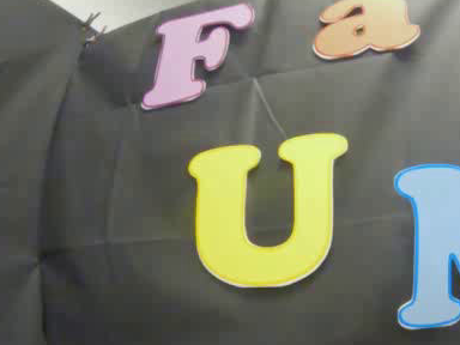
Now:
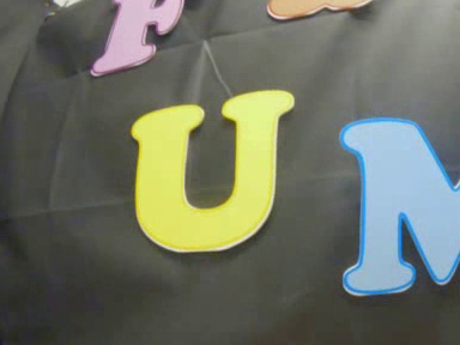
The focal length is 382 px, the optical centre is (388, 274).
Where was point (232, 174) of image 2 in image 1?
[291, 215]
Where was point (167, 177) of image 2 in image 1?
[226, 216]
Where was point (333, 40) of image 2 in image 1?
[379, 81]
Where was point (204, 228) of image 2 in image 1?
[264, 265]
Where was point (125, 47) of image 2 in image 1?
[174, 81]
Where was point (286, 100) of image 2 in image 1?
[340, 143]
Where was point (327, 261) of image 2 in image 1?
[382, 297]
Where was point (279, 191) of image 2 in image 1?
[336, 231]
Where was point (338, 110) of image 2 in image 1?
[388, 153]
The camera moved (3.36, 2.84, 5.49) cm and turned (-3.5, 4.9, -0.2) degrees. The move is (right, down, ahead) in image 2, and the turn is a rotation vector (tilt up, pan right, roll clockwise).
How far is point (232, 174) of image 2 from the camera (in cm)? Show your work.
Match in image 1: (291, 215)
Lens distortion: too large to triangulate
Depth by eye ≈ 62.0 cm
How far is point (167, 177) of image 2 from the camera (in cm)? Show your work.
Match in image 1: (226, 216)
Lens distortion: too large to triangulate
Depth by eye ≈ 60.6 cm
